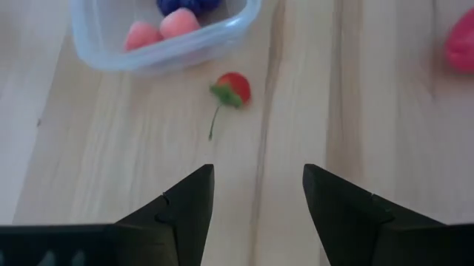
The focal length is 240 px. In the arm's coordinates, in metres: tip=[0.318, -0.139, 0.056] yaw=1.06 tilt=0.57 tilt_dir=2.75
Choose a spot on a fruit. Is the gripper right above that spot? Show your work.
Fruit: at (180, 23)
Spot straight below the gripper: (260, 181)
Gap right in the image: about -0.055 m
Gap up in the image: about 0.110 m
Image right, in the arm's axes = (cos(yaw), sin(yaw)) = (cos(1.06), sin(1.06)) = (0.489, 0.872)
Image up, in the arm's axes = (-sin(yaw), cos(yaw)) = (-0.872, 0.489)
Move = gap right * image right + gap up * image up = -0.055 * (0.489, 0.872) + 0.110 * (-0.872, 0.489) = (-0.123, 0.006) m
New position = tip + move = (0.318, -0.139) + (-0.123, 0.006) = (0.195, -0.133) m
Distance to move = sqrt((-0.123)^2 + 0.006^2) = 0.123 m
Lined up (within 0.02 m)? 0.123 >= 0.02, so no
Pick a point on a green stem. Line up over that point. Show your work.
Green stem: at (212, 125)
Spot straight below the gripper: (260, 181)
Gap right in the image: about -0.036 m
Gap up in the image: about 0.041 m
Image right, in the arm's axes = (cos(yaw), sin(yaw)) = (cos(1.06), sin(1.06)) = (0.489, 0.872)
Image up, in the arm's axes = (-sin(yaw), cos(yaw)) = (-0.872, 0.489)
Move = gap right * image right + gap up * image up = -0.036 * (0.489, 0.872) + 0.041 * (-0.872, 0.489) = (-0.053, -0.011) m
New position = tip + move = (0.318, -0.139) + (-0.053, -0.011) = (0.265, -0.150) m
Distance to move = sqrt((-0.053)^2 + (-0.011)^2) = 0.054 m
Already lined up (within 0.02 m)? 0.054 >= 0.02, so no
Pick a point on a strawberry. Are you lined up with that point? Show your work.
Strawberry: at (231, 88)
Spot straight below the gripper: (260, 181)
Gap right in the image: about -0.019 m
Gap up in the image: about 0.063 m
Image right, in the arm's axes = (cos(yaw), sin(yaw)) = (cos(1.06), sin(1.06)) = (0.489, 0.872)
Image up, in the arm's axes = (-sin(yaw), cos(yaw)) = (-0.872, 0.489)
Move = gap right * image right + gap up * image up = -0.019 * (0.489, 0.872) + 0.063 * (-0.872, 0.489) = (-0.064, 0.014) m
New position = tip + move = (0.318, -0.139) + (-0.064, 0.014) = (0.254, -0.125) m
Distance to move = sqrt((-0.064)^2 + 0.014^2) = 0.066 m
Lined up (within 0.02 m)? 0.066 >= 0.02, so no
